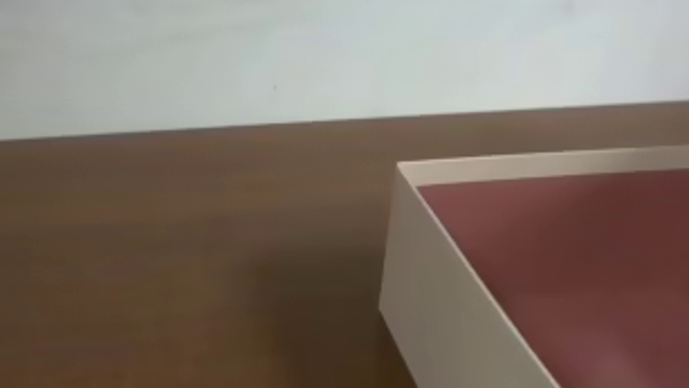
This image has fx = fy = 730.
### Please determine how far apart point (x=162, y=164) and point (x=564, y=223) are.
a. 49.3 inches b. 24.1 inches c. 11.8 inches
c

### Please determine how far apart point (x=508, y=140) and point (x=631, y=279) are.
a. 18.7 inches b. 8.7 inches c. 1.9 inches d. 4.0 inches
b

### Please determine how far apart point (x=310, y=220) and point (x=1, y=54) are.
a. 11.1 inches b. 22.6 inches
a

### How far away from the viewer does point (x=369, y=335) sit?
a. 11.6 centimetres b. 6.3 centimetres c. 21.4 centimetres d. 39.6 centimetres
d

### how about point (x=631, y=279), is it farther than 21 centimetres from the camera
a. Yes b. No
a

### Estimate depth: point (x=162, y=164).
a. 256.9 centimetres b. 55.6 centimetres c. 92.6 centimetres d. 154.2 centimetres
b

